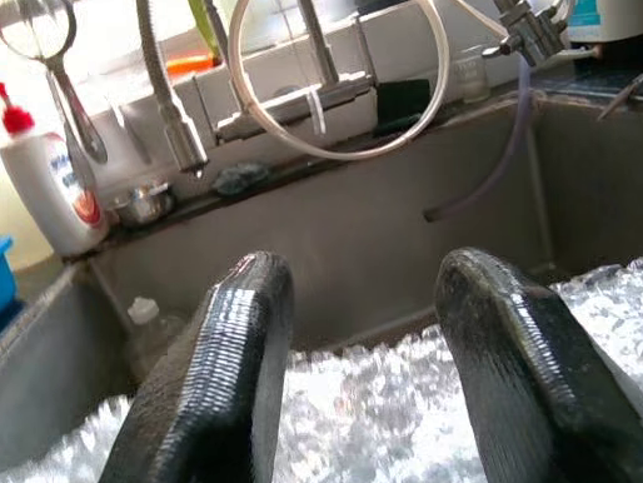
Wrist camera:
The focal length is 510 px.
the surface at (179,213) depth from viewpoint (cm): 56.3
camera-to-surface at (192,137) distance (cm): 36.1
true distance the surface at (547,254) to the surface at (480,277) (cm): 58.7
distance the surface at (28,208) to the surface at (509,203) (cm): 53.9
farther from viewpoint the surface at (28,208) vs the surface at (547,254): surface at (547,254)
